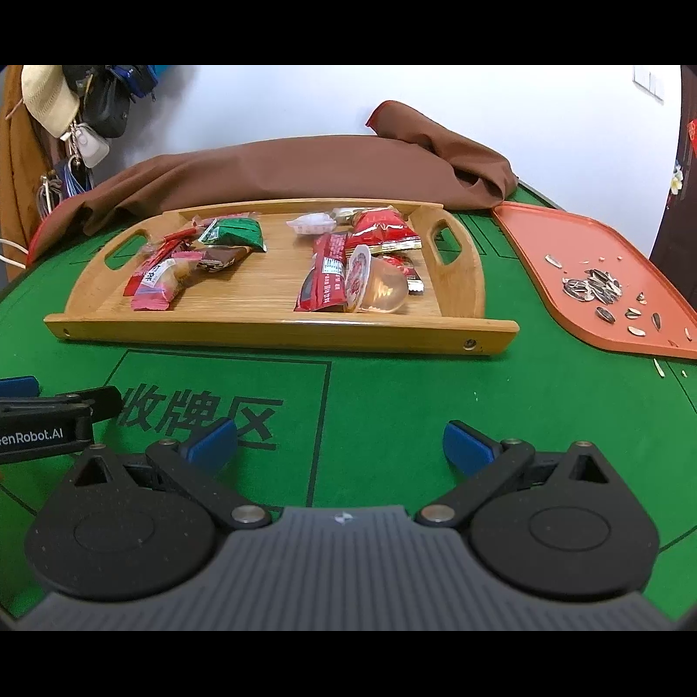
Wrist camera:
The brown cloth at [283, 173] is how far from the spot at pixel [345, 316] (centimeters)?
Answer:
34.7
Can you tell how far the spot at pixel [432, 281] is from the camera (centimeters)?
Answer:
25.2
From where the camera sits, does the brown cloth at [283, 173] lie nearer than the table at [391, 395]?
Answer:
no
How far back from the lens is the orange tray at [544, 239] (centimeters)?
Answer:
36.3
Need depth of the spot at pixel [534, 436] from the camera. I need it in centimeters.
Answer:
15.4
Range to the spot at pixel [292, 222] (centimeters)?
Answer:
29.1
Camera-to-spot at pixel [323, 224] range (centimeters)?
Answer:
28.9
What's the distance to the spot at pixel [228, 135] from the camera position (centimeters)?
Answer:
82.6
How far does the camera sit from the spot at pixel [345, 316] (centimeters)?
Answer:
18.9
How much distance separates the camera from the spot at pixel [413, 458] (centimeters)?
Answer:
15.0
